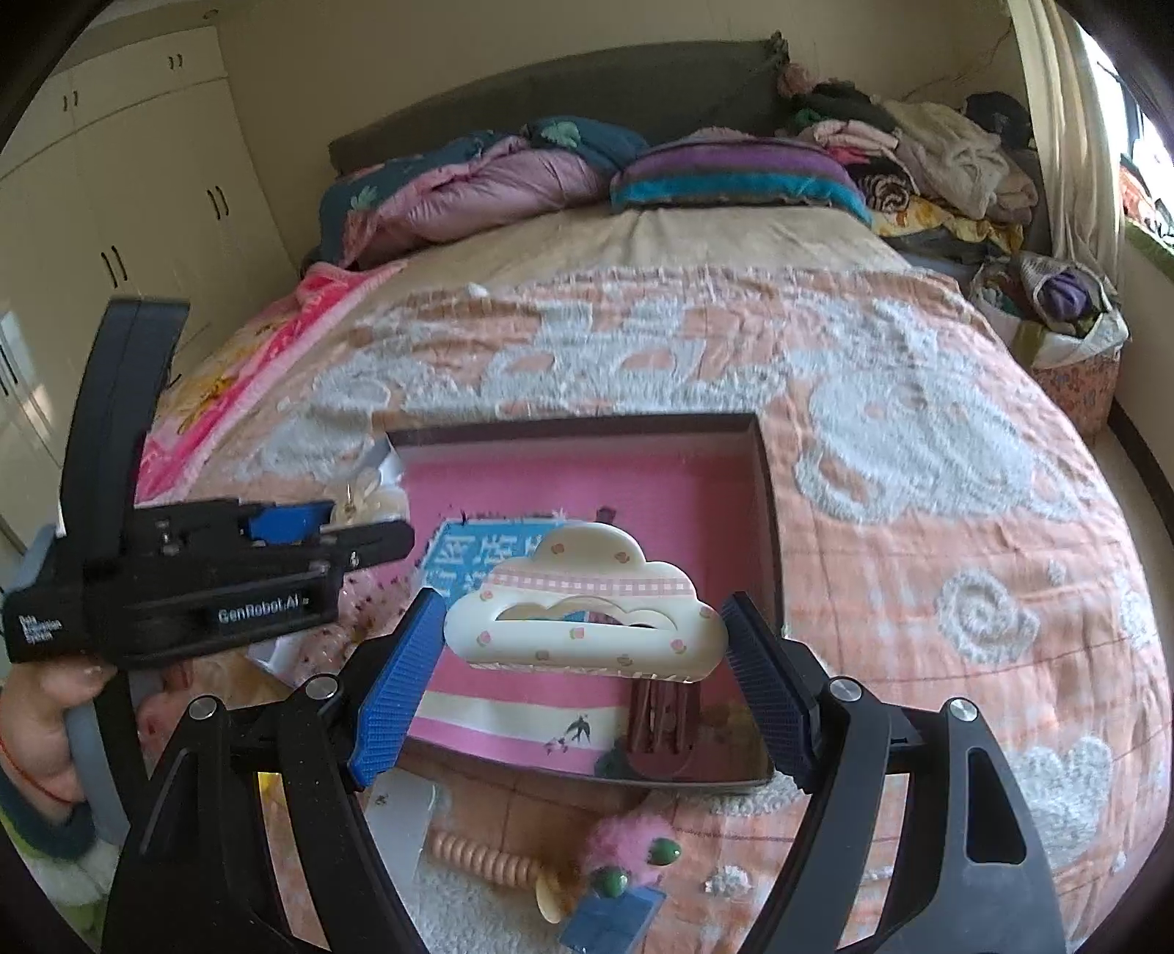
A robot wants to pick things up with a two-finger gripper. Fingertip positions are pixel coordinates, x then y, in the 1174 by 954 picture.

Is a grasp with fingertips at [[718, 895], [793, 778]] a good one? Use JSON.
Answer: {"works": false, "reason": "slips"}

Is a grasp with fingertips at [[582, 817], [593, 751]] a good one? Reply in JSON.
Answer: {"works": true}

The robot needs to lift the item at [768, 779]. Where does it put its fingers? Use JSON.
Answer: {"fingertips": [[577, 809], [584, 756]]}

